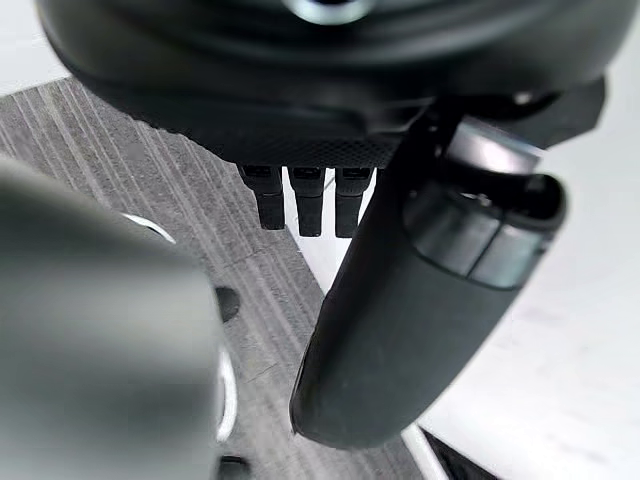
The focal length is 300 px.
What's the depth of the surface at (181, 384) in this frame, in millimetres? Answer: It's roughly 88 mm from the lens.
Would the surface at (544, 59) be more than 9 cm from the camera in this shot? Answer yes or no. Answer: no
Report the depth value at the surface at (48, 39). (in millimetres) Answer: 49 mm.
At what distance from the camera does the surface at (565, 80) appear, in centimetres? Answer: The camera is 4.5 cm from the surface at (565, 80).
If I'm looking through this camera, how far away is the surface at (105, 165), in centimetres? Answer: The surface at (105, 165) sits about 56.4 cm away.
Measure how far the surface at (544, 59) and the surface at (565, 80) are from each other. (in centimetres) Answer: Around 0.6 cm.
